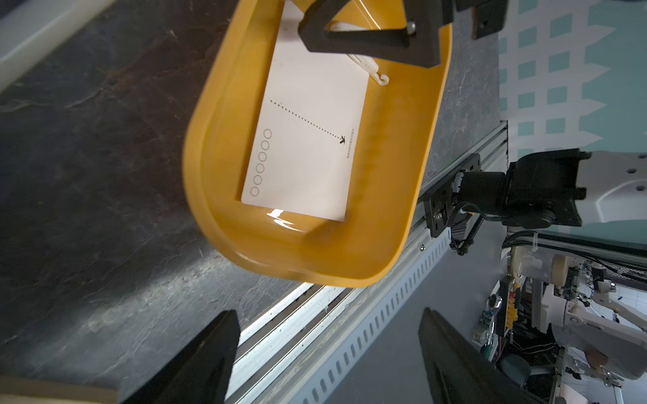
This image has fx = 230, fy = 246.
Q: If we only count the gripper's forward direction, how far is the yellow tray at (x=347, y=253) from the fingertips?
A: About 9.0 centimeters.
Q: What lateral offset do the fingertips have to make up to be aligned with the yellow tray?
A: For the yellow tray: 1.8 centimeters right.
